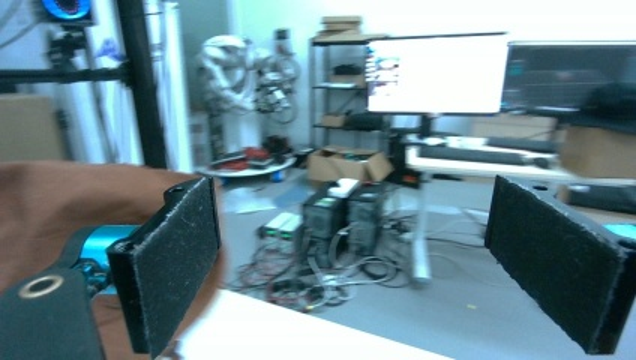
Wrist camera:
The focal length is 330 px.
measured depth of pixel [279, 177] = 10.2ft
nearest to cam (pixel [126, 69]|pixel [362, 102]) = pixel [126, 69]
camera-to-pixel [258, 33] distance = 11.4ft
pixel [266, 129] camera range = 12.2ft
